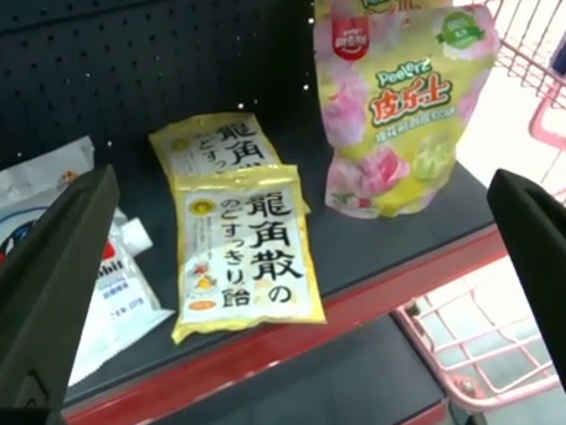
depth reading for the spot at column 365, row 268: 0.478 m
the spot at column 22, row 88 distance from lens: 0.489 m
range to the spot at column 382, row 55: 0.427 m
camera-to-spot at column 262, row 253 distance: 0.452 m
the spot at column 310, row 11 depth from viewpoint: 0.576 m
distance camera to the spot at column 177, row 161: 0.543 m
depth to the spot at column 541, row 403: 0.928 m
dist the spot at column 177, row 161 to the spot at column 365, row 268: 0.240 m
